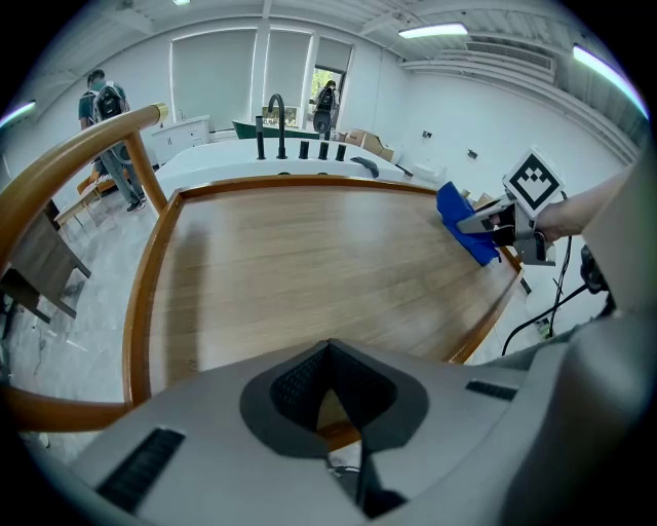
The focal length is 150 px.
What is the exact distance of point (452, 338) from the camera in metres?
0.12

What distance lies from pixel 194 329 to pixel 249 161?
72.3 centimetres

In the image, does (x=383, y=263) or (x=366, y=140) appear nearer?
(x=383, y=263)

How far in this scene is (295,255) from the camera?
0.15 meters

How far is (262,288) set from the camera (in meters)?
0.12

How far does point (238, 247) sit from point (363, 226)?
149 millimetres

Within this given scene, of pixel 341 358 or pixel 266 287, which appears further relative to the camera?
pixel 266 287

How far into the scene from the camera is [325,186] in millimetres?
238

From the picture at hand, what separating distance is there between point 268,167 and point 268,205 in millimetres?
590

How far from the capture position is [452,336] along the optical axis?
0.12 metres

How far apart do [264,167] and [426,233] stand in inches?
27.56

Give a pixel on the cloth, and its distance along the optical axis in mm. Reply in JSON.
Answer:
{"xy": [453, 208], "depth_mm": 227}

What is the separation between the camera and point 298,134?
1696 millimetres

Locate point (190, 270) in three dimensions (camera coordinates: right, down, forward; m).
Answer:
(-0.128, 0.006, 0.118)

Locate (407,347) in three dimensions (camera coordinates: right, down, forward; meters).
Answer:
(0.068, 0.071, 0.115)

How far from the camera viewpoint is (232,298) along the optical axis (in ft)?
0.38

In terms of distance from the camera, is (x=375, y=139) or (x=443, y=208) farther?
(x=375, y=139)

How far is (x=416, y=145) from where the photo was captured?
2670 mm
